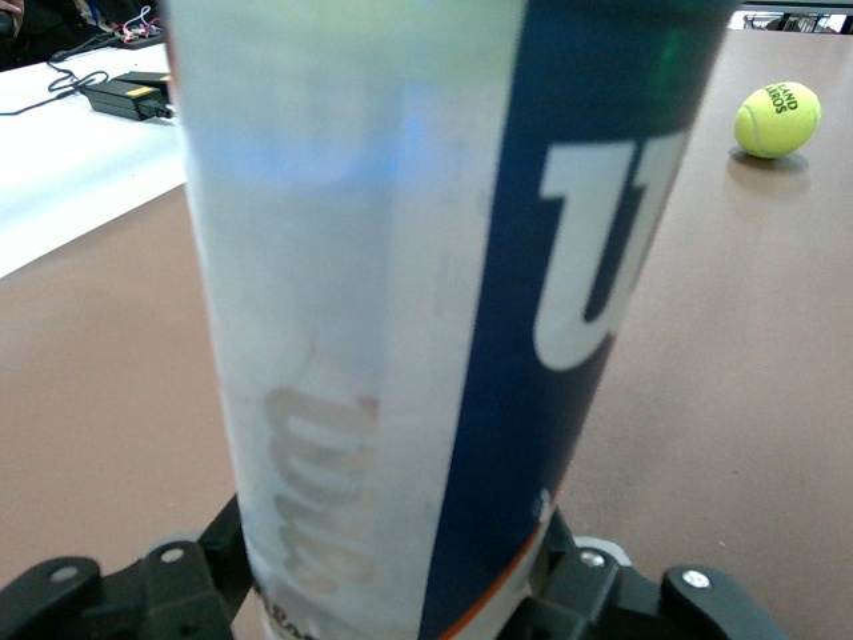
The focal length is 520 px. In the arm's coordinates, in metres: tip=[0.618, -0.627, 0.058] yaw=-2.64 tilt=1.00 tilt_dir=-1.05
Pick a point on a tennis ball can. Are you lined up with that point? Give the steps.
Tennis ball can: at (431, 180)
Where the gripper would land, going straight down: (408, 601)
Offset right in the image ≈ 0.015 m
Offset up in the image ≈ -0.038 m (measured in the arm's xy plane; from this camera angle, the point appears above the landing spot)
Image right, in the arm's axes = (cos(yaw), sin(yaw)) = (cos(-2.64), sin(-2.64)) = (-0.877, -0.481)
Image up, in the arm's axes = (-sin(yaw), cos(yaw)) = (0.481, -0.877)
Move = offset right * image right + offset up * image up = 0.015 * (-0.877, -0.481) + (-0.038) * (0.481, -0.877) = (-0.031, 0.026) m
Goal = tip + move = (0.618, -0.627) + (-0.031, 0.026) = (0.587, -0.601) m
Distance to move = sqrt((-0.031)^2 + 0.026^2) = 0.040 m
Lined up (within 0.02 m)? 0.040 >= 0.02, so no
